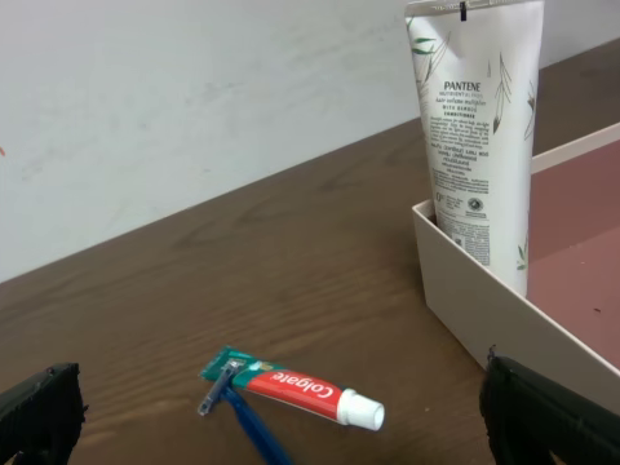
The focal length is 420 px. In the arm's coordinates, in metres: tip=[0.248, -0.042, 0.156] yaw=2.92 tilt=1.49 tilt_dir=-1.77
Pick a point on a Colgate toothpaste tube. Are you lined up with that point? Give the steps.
Colgate toothpaste tube: at (262, 379)
Where the gripper would land if it went straight down: below the picture
Gap right in the picture ≈ -0.050 m
Gap up in the picture ≈ 0.135 m
Picture right, in the arm's axes = (cos(yaw), sin(yaw)) = (cos(2.92), sin(2.92)) = (-0.976, 0.220)
Picture up, in the arm's axes = (-sin(yaw), cos(yaw)) = (-0.220, -0.976)
Move = gap right · picture right + gap up · picture up = -0.050 · (-0.976, 0.220) + 0.135 · (-0.220, -0.976) = (0.019, -0.143) m
New position = tip + move = (0.248, -0.042) + (0.019, -0.143) = (0.267, -0.185) m
Length of the move = √(0.019² + (-0.143)²) = 0.144 m
Lined up (within 0.02 m)? 0.144 ≥ 0.02, so no
